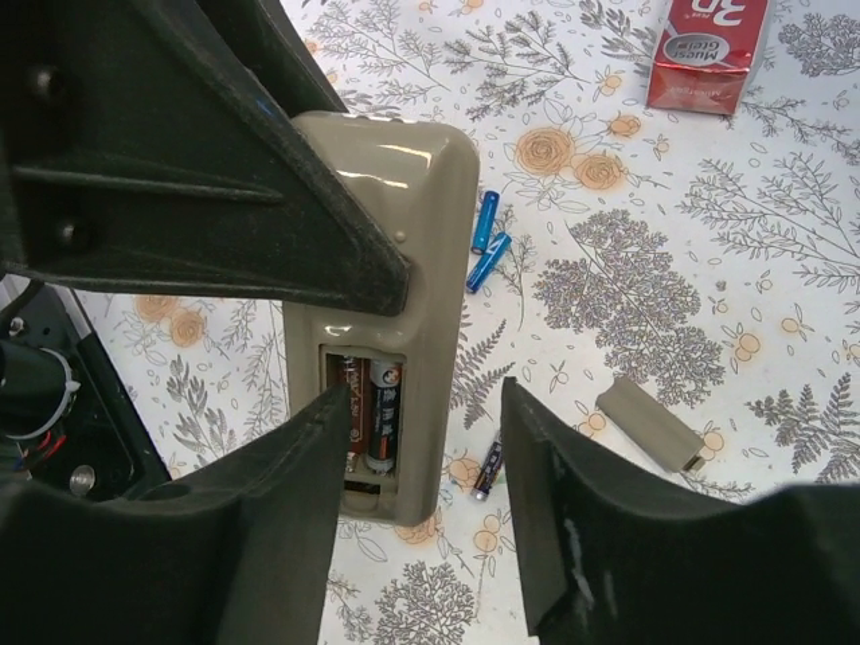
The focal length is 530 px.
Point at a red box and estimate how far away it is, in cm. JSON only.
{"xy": [708, 47], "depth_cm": 31.8}
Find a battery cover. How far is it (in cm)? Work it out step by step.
Pixel: (652, 423)
Edge pixels: (638, 445), (667, 410)
Size in the image = √((667 − 638)² + (445 − 410)²) = 45 px
Actual size ≈ 2.5 cm
Distance = focal length × actual size / size in the image = 530 × 2.5 / 45 = 29.4 cm
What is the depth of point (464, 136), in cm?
12.0
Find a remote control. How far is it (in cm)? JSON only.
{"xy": [430, 269], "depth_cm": 12.7}
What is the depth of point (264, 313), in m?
0.371
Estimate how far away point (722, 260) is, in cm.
31.2
